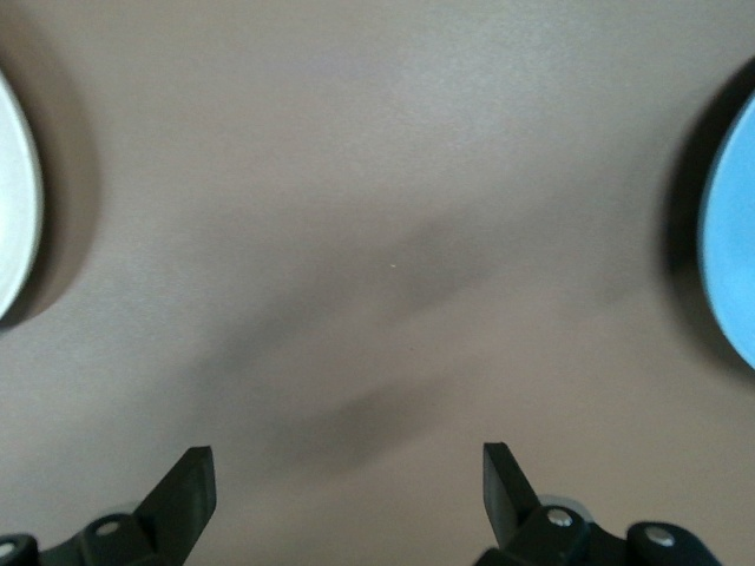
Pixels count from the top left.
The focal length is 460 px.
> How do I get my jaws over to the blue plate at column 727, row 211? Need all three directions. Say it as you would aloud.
right by eighteen centimetres; up by nine centimetres; forward by six centimetres
